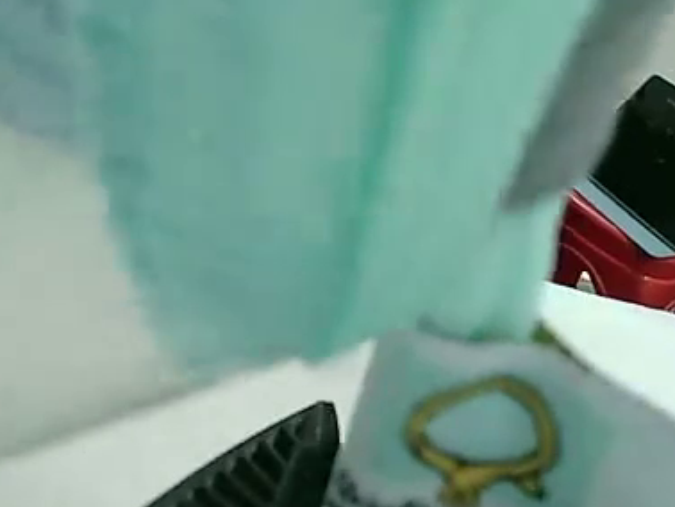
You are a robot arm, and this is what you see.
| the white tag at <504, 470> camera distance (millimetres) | 89 |
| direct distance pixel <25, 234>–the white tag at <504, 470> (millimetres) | 320 |
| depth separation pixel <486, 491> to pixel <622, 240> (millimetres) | 1094 |
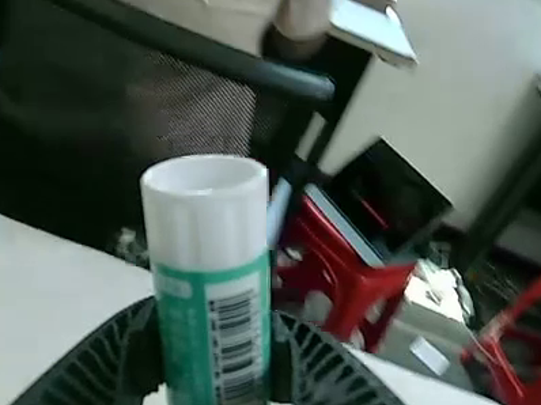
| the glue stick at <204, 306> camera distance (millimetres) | 117 |
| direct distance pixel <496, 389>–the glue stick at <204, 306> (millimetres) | 1929 |
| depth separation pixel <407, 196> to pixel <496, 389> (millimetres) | 390 |
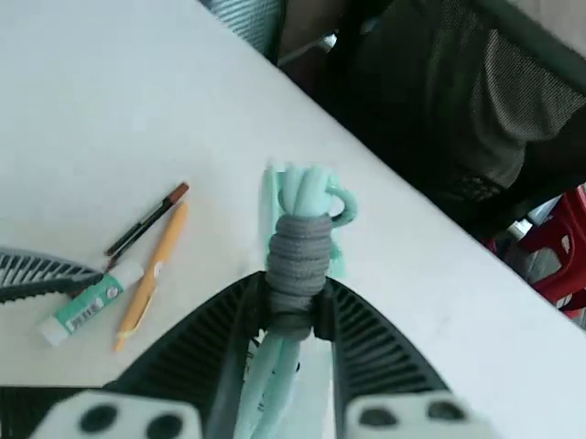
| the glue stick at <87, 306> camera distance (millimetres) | 313 |
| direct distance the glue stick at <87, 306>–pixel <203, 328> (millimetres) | 249 |
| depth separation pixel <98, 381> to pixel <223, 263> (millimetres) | 79 |
